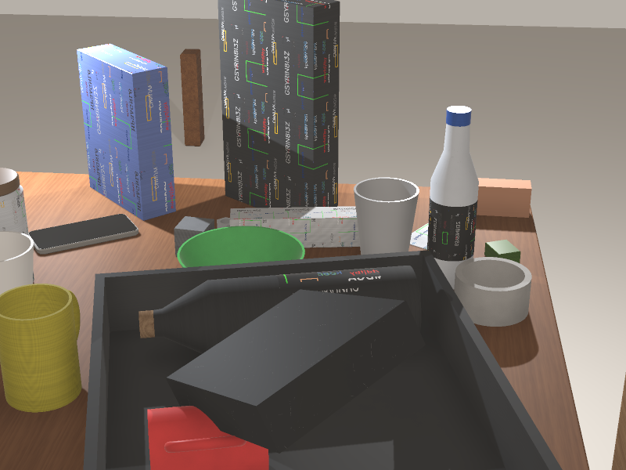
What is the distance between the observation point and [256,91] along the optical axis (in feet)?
4.916

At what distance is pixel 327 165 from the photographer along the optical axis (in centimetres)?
148.8

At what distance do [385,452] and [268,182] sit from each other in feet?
1.998

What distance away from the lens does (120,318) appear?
1.232m

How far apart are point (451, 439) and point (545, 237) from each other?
7.394 feet

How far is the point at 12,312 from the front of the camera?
1.113m

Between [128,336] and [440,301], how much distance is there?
0.367 meters

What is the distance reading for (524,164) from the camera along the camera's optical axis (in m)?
3.785

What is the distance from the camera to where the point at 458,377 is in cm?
114.0

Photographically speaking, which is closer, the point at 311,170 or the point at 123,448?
the point at 123,448

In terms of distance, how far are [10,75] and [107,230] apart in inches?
141.33

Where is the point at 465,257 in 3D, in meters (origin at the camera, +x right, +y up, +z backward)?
(0.194, -0.028, -1.326)

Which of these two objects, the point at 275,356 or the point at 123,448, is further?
the point at 123,448

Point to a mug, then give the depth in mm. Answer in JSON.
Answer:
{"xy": [39, 347], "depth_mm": 1061}

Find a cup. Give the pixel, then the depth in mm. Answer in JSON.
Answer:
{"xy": [385, 217], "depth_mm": 1338}

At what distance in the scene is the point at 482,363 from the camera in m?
1.051

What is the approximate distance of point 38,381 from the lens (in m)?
1.076

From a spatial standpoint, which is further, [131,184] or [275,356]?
[131,184]

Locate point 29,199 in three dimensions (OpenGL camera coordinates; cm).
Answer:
(-43.7, 5.5, -161.0)
